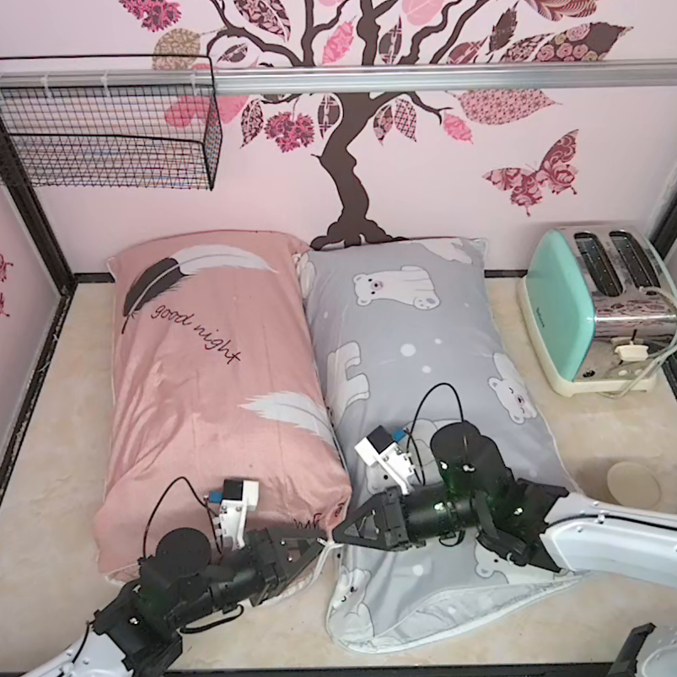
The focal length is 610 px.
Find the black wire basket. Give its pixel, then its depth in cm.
(94, 127), 97.8 cm
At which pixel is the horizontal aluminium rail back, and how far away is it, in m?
(108, 77), 0.927 m
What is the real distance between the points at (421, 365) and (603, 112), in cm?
55.5
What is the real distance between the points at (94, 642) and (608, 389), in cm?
85.3
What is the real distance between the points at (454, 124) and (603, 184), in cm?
33.1
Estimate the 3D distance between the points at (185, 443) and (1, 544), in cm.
32.9
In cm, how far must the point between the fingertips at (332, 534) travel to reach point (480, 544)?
19.0
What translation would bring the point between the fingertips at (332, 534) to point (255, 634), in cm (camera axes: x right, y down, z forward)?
-10.3, 15.3, 6.0
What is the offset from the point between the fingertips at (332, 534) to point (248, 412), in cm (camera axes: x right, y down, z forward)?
-11.8, -13.6, 10.6
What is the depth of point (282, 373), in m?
0.909
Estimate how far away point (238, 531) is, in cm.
73.6
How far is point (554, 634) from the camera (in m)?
0.818
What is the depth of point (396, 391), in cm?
89.0
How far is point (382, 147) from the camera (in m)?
1.083
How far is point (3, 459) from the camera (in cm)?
103.2
